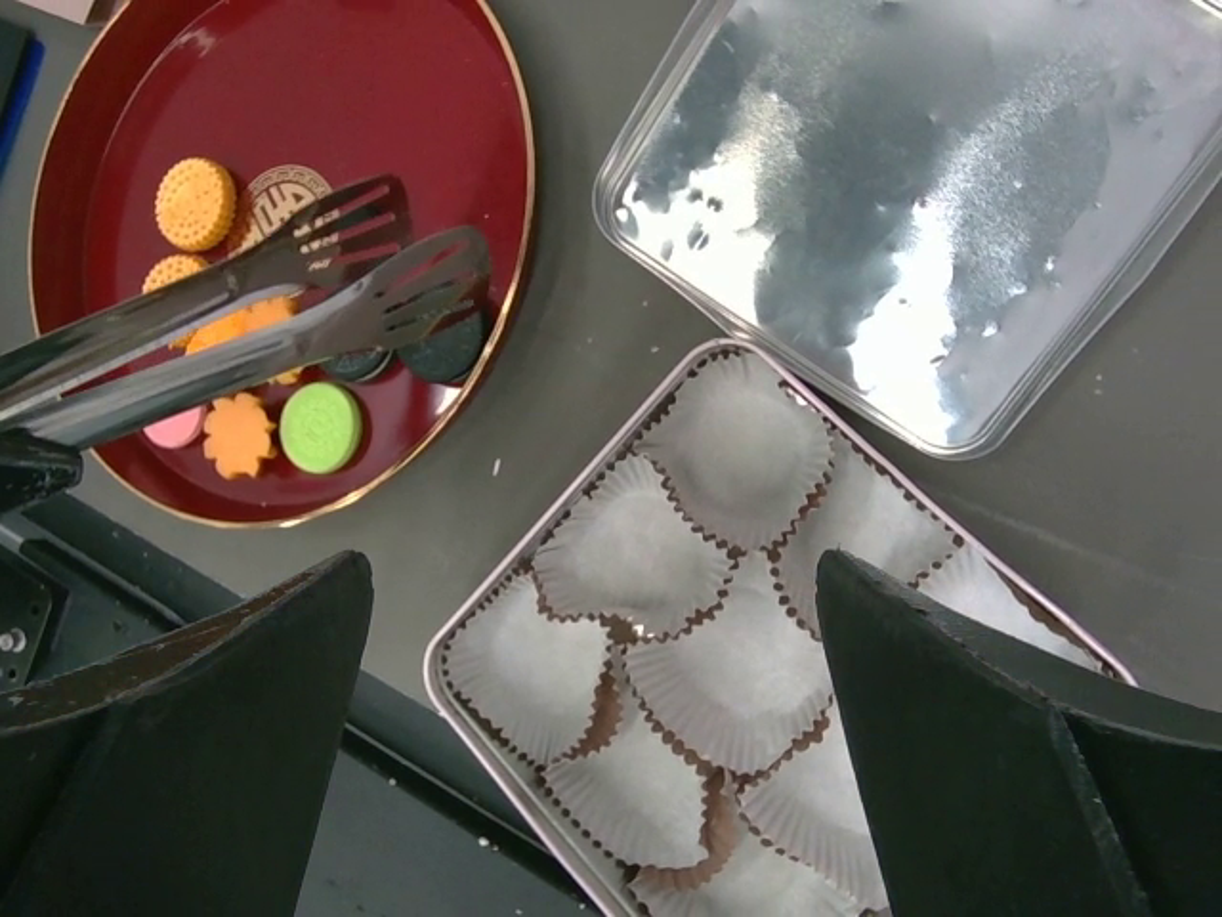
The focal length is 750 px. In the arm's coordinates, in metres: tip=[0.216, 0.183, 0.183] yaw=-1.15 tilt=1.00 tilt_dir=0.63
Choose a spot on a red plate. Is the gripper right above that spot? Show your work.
Red plate: pixel (312, 96)
Going straight down, the gripper lands at: (713, 552)
Error right in the image ≈ -0.205 m
Error up in the image ≈ 0.229 m
Image right, in the arm's axes = (cos(yaw), sin(yaw)) = (cos(-1.15), sin(-1.15)) = (0.408, -0.913)
Image up, in the arm's axes = (-sin(yaw), cos(yaw)) = (0.913, 0.408)
Move = error right × image right + error up × image up = -0.205 × (0.408, -0.913) + 0.229 × (0.913, 0.408) = (0.125, 0.281) m
New position = tip + move = (0.216, 0.183) + (0.125, 0.281) = (0.341, 0.464) m
Distance to move = √(0.125² + 0.281²) = 0.308 m
Lined up (within 0.02 m)? 0.308 ≥ 0.02, so no
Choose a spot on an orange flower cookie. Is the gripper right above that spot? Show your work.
Orange flower cookie: pixel (239, 428)
Going straight down, the gripper lands at: (713, 552)
Error right in the image ≈ -0.236 m
Error up in the image ≈ 0.057 m
Image right, in the arm's axes = (cos(yaw), sin(yaw)) = (cos(-1.15), sin(-1.15)) = (0.408, -0.913)
Image up, in the arm's axes = (-sin(yaw), cos(yaw)) = (0.913, 0.408)
Move = error right × image right + error up × image up = -0.236 × (0.408, -0.913) + 0.057 × (0.913, 0.408) = (-0.044, 0.239) m
New position = tip + move = (0.216, 0.183) + (-0.044, 0.239) = (0.172, 0.422) m
Distance to move = √((-0.044)² + 0.239²) = 0.243 m
Lined up (within 0.02 m)? 0.243 ≥ 0.02, so no
